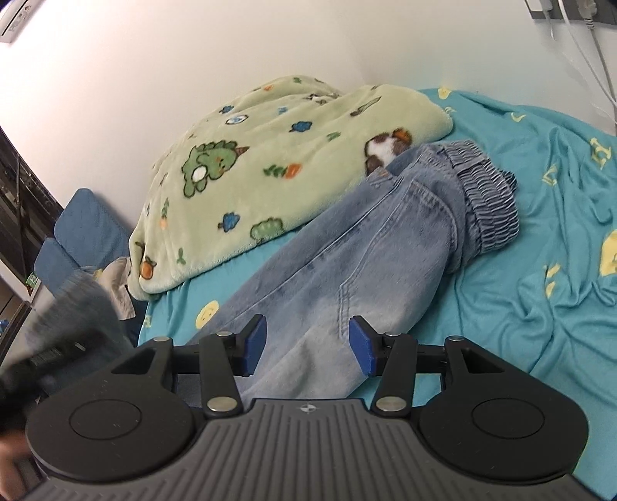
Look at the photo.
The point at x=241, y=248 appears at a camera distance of five hundred seventy-eight millimetres.
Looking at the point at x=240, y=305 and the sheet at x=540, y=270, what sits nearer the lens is the sheet at x=540, y=270.
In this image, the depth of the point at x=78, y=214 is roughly one thousand thirty millimetres.
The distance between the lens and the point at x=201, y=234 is six hundred twenty-six millimetres.
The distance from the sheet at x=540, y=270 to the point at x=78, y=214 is one thousand five hundred fifty-two millimetres.
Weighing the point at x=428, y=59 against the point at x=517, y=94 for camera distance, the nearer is the point at x=517, y=94.
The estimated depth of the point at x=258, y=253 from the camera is five hundred fifty-three millimetres.
